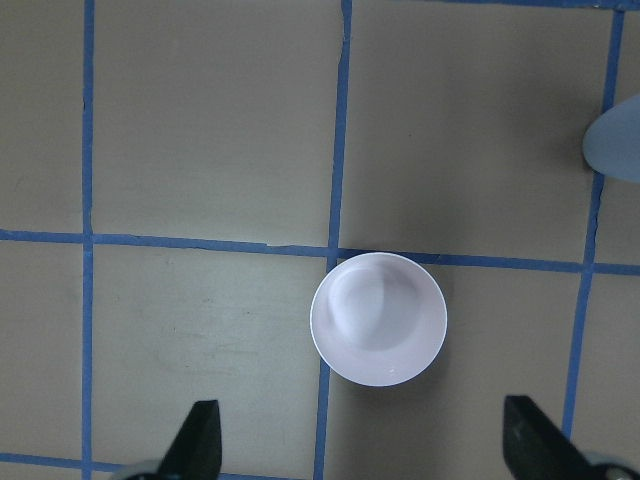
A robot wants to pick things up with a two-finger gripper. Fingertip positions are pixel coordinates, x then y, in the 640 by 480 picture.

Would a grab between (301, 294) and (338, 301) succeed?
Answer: Yes

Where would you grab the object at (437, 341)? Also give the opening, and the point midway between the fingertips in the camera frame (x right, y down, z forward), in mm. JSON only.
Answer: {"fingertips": [[367, 394], [373, 339]], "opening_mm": 55, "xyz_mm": [46, 119, 442]}

